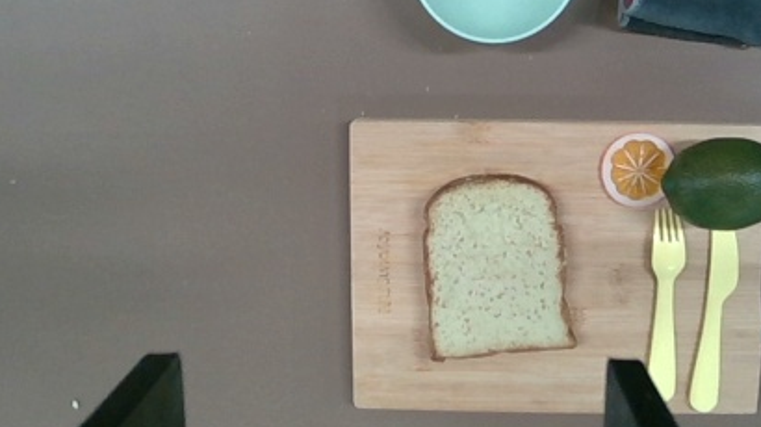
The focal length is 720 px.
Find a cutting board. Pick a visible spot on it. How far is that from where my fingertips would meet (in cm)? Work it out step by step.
Where the fingertips would meet: pixel (400, 376), depth ≈ 16.4 cm
Cutting board: pixel (399, 158), depth ≈ 56.1 cm
Forward = object depth - fingertip depth = 56.1 - 16.4 = 39.7 cm
Right of the fingertips ≈ -2.7 cm
Down from the fingertips ≈ -2.5 cm
Total distance = √(forward² + right² + down²) = √(39.7² + (-2.7)² + (-2.5)²) = 39.9 cm
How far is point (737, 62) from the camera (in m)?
0.556
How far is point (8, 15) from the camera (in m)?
0.567
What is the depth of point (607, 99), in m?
0.563
